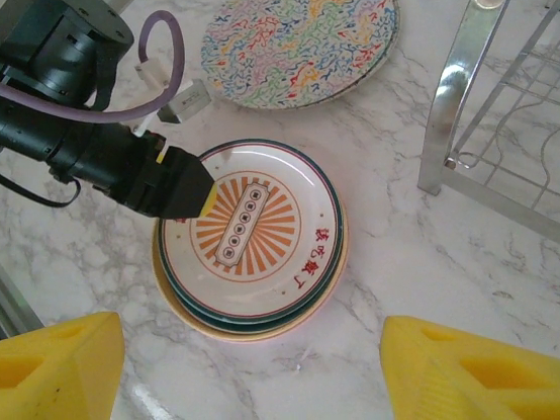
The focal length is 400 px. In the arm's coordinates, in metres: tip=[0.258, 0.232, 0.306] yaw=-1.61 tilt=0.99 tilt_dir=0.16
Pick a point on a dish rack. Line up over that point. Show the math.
Dish rack: at (502, 162)
Going straight down, the gripper lands at: (350, 390)
Offset right in the picture ~ 0.167 m
Offset up in the picture ~ 0.193 m
Picture right, in the arm's axes = (cos(yaw), sin(yaw)) = (cos(-1.61), sin(-1.61)) = (-0.039, -0.999)
Picture up, in the arm's axes = (-sin(yaw), cos(yaw)) = (0.999, -0.039)
Move = offset right * picture right + offset up * picture up = 0.167 * (-0.039, -0.999) + 0.193 * (0.999, -0.039) = (0.186, -0.174) m
New position = tip + move = (0.258, 0.232) + (0.186, -0.174) = (0.444, 0.058) m
Distance to move = sqrt(0.186**2 + (-0.174)**2) = 0.255 m
Lined up before moving (within 0.02 m)? 0.255 >= 0.02, so no
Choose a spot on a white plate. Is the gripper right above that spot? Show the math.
White plate: at (251, 260)
Going straight down, the gripper lands at: (350, 390)
Offset right in the picture ~ -0.079 m
Offset up in the picture ~ 0.112 m
Picture right, in the arm's axes = (cos(yaw), sin(yaw)) = (cos(-1.61), sin(-1.61)) = (-0.039, -0.999)
Picture up, in the arm's axes = (-sin(yaw), cos(yaw)) = (0.999, -0.039)
Move = offset right * picture right + offset up * picture up = -0.079 * (-0.039, -0.999) + 0.112 * (0.999, -0.039) = (0.115, 0.075) m
New position = tip + move = (0.258, 0.232) + (0.115, 0.075) = (0.373, 0.307) m
Distance to move = sqrt(0.115**2 + 0.075**2) = 0.137 m
Lined up (within 0.02 m)? 0.137 >= 0.02, so no
